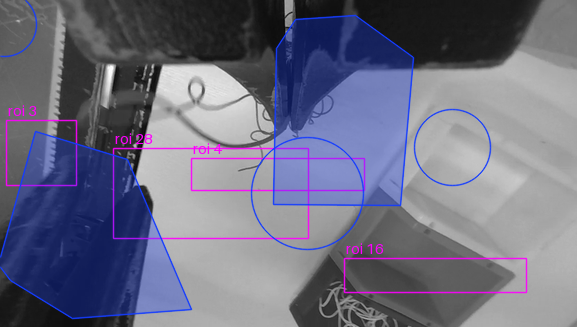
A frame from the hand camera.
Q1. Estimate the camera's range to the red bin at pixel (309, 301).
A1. 44.1 centimeters

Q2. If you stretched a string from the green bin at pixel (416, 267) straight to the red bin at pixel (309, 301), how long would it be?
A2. 16.7 centimeters

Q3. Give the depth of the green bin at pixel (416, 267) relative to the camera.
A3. 44.5 centimeters

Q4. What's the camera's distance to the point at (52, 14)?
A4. 35.5 centimeters

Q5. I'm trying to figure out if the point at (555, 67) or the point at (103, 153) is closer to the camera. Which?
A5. the point at (555, 67)

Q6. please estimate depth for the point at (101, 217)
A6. 46.0 centimeters

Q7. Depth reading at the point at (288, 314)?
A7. 50.3 centimeters

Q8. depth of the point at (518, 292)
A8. 45.5 centimeters

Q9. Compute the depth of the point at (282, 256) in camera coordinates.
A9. 46.0 centimeters

